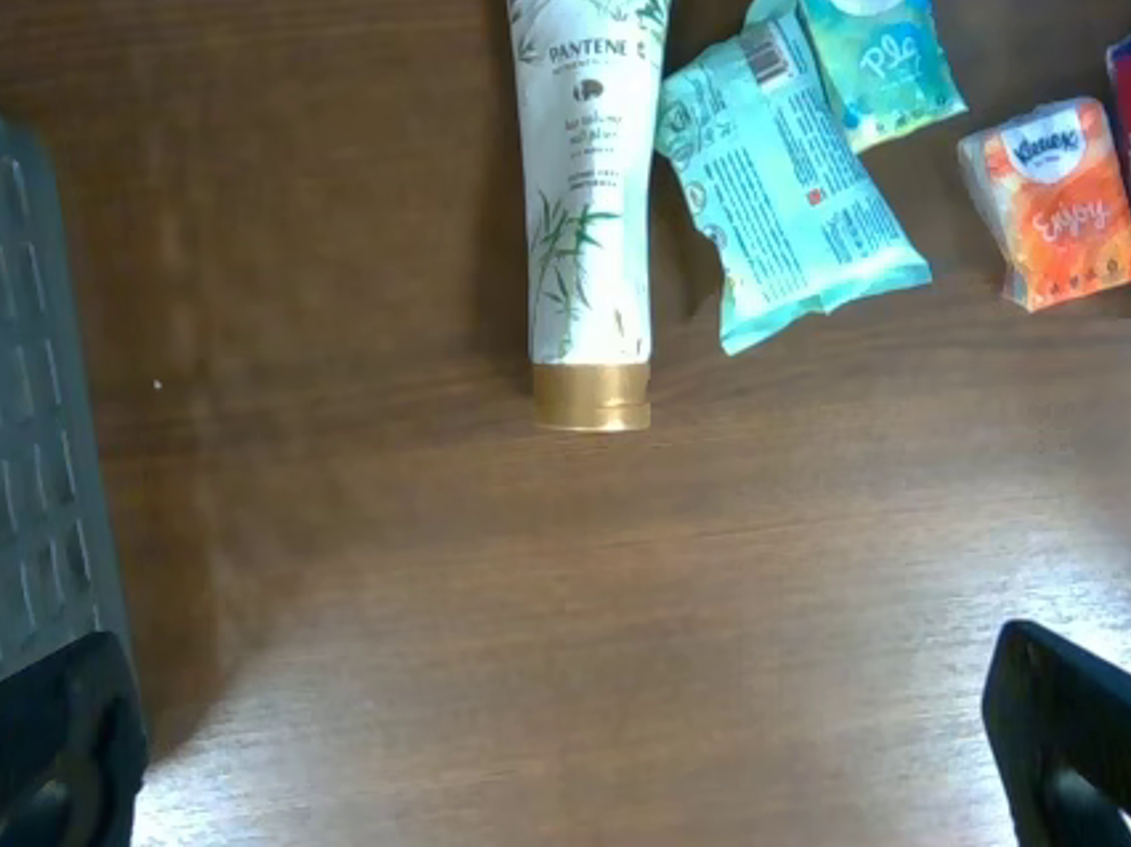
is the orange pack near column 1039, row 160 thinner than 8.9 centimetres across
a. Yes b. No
a.
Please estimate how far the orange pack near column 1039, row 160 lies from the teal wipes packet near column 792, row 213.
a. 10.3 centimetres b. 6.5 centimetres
a.
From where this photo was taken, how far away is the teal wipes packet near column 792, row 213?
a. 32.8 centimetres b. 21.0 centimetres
a.
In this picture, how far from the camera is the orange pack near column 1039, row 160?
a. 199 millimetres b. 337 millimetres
b.
